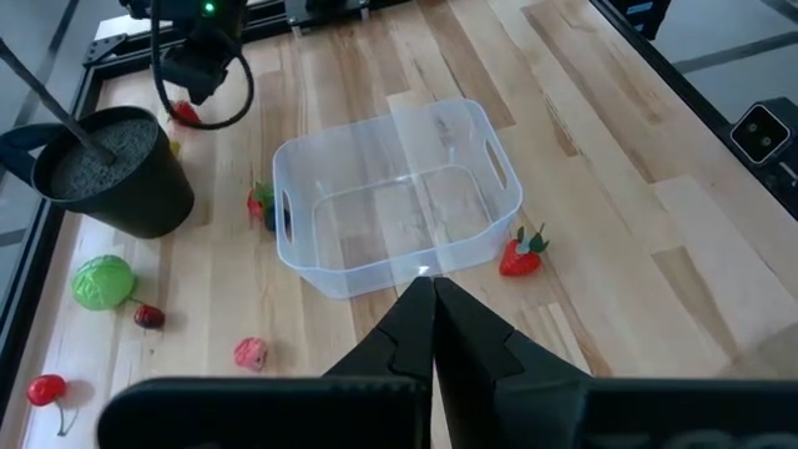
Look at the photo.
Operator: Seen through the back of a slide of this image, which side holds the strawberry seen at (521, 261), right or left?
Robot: left
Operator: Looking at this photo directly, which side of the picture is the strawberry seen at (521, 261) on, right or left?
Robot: right
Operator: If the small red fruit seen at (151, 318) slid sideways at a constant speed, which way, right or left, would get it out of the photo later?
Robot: right
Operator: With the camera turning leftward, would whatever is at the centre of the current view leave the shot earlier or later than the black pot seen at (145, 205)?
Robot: earlier
